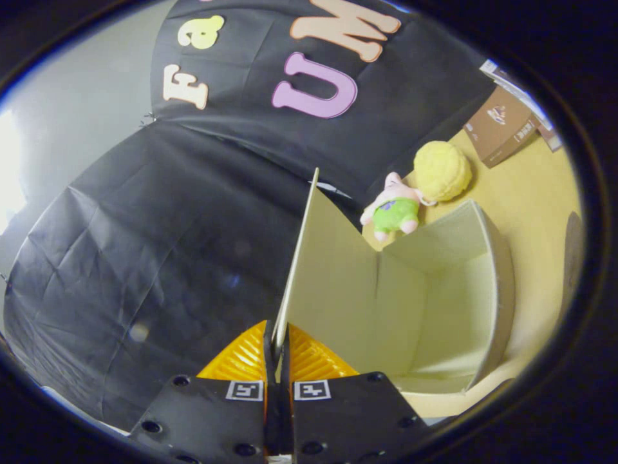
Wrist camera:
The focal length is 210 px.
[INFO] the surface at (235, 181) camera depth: 0.847 m
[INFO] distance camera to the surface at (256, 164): 0.923 m
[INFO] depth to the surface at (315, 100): 0.685 m
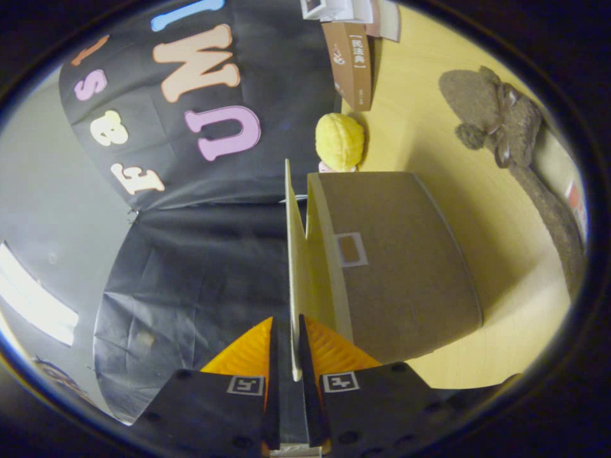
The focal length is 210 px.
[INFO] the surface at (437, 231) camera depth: 0.217 m
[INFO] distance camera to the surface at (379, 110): 0.348 m
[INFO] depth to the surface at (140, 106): 0.518 m
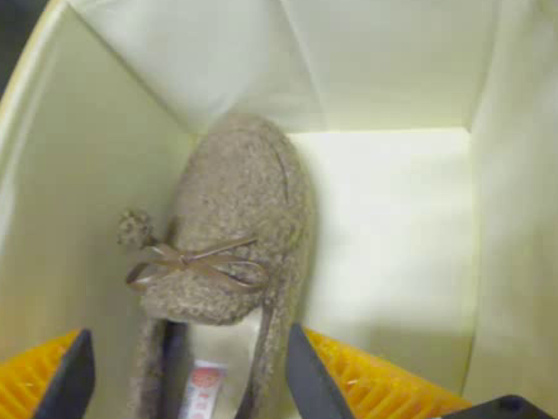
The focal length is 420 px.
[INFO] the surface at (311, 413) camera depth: 0.115 m
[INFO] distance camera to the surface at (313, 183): 0.274 m
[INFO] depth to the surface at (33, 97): 0.144 m
